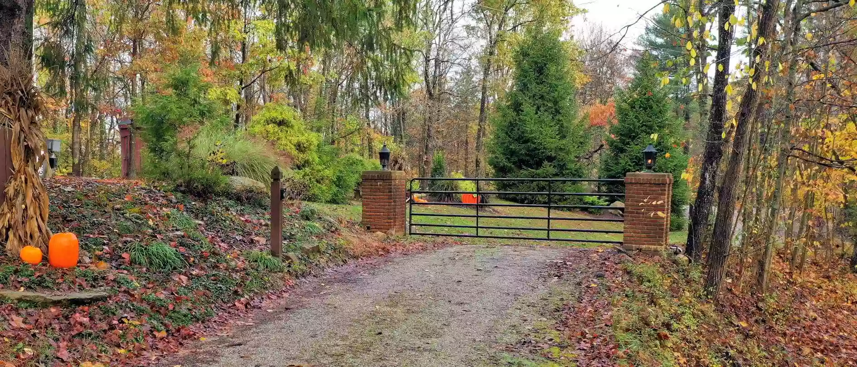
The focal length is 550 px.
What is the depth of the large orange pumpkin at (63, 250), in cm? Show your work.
Endpoints: (63, 232), (63, 267)
True size ≈ 31.8 cm
Size in the image = 267 − 232 = 35 px
Distance = focal length × true size / size in the image = 550 × 31.8 / 35 = 499.7 cm
